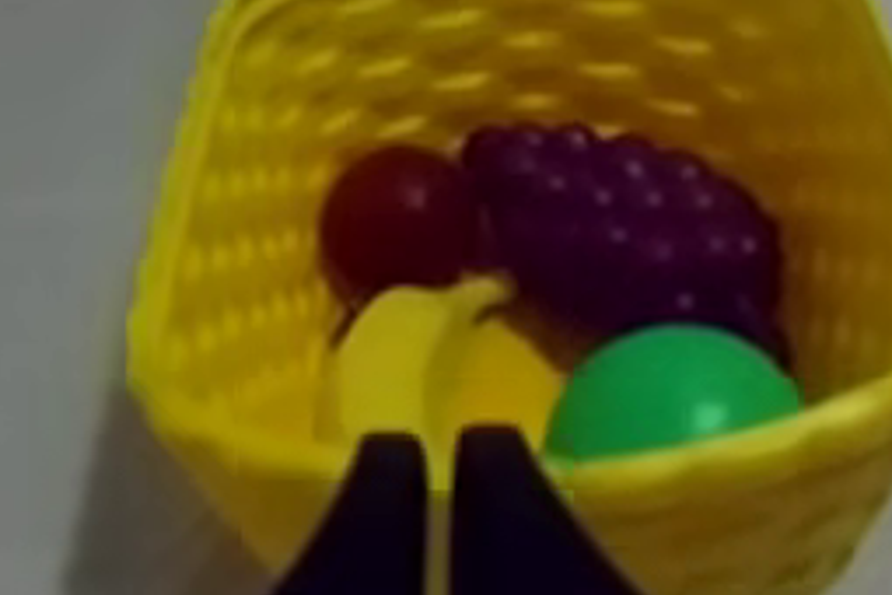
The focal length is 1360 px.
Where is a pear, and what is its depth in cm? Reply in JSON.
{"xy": [666, 397], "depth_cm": 31.1}
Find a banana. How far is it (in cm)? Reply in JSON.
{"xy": [414, 358], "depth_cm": 37.8}
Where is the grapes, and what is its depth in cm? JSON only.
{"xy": [624, 222], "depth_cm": 37.2}
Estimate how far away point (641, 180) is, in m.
0.39
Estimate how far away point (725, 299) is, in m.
0.36
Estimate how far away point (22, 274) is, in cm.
47.2
